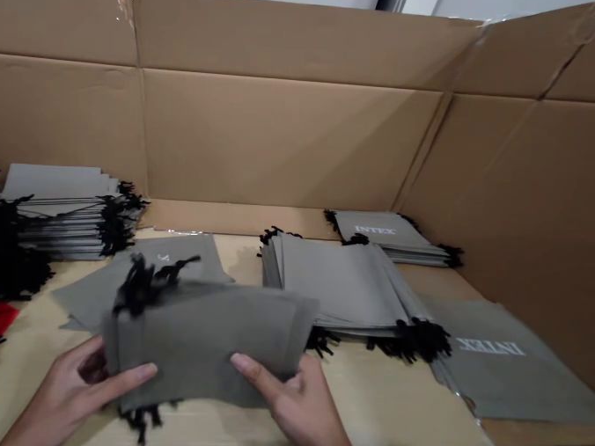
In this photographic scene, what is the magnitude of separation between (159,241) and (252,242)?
203mm

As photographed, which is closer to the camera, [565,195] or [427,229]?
[565,195]

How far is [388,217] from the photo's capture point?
2.632ft

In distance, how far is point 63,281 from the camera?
437mm

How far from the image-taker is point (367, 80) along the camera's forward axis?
23.64 inches

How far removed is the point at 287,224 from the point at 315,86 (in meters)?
0.450

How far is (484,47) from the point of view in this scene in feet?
1.841

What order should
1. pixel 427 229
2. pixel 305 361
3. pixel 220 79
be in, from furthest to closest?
pixel 427 229
pixel 220 79
pixel 305 361

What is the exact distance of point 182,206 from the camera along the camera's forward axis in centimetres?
70.7

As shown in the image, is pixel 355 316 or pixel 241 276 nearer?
pixel 355 316

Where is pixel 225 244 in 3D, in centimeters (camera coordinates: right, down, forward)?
(-16.1, 6.3, 61.6)

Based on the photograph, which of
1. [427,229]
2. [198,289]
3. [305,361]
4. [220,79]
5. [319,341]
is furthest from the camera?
[427,229]

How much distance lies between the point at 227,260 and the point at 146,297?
30.9cm

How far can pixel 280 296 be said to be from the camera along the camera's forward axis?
0.302 meters

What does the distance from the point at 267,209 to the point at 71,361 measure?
56.9cm

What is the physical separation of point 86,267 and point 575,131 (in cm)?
85.7

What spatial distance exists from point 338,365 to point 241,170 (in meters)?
0.545

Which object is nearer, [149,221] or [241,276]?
[241,276]

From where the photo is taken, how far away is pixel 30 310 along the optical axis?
389mm

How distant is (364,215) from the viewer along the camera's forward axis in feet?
2.599

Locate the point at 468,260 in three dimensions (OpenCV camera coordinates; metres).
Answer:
(0.336, 0.092, 0.667)

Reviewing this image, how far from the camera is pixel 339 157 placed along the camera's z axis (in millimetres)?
740

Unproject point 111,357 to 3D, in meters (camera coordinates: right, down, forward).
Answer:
(-0.179, 0.171, 0.274)
